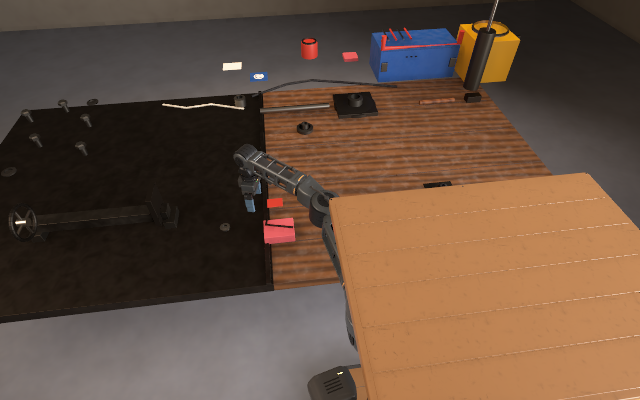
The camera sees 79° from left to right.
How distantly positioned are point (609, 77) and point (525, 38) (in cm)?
111.8

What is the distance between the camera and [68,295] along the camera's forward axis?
150.7 centimetres

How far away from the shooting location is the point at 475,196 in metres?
1.063

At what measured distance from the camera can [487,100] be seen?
2444mm

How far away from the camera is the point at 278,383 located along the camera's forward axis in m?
2.021

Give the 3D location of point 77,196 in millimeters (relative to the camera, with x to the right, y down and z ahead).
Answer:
(-1173, -17, 1882)

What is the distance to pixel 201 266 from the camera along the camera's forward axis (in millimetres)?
1596

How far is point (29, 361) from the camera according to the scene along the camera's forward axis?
210.9cm

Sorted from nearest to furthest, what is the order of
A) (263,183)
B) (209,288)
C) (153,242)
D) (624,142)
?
(209,288) → (153,242) → (263,183) → (624,142)

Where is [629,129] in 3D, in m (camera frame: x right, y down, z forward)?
(2.806, -0.639, 3.526)

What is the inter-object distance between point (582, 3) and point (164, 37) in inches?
227.60

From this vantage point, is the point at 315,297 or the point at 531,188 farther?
the point at 315,297

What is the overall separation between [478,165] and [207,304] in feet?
5.682

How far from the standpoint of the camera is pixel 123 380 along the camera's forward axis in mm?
2037

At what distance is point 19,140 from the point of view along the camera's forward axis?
7.199 feet

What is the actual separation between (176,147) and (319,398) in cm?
169.7

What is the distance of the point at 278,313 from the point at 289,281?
83.8 centimetres

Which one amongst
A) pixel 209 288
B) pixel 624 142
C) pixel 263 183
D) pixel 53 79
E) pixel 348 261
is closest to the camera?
pixel 348 261

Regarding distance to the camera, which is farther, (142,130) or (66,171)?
(142,130)

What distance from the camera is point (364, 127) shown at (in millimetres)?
2254

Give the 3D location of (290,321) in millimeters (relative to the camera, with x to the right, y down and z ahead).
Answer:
(-171, 706, 2259)

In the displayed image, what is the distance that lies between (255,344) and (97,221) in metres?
1.052

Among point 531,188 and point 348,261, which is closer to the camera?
point 348,261
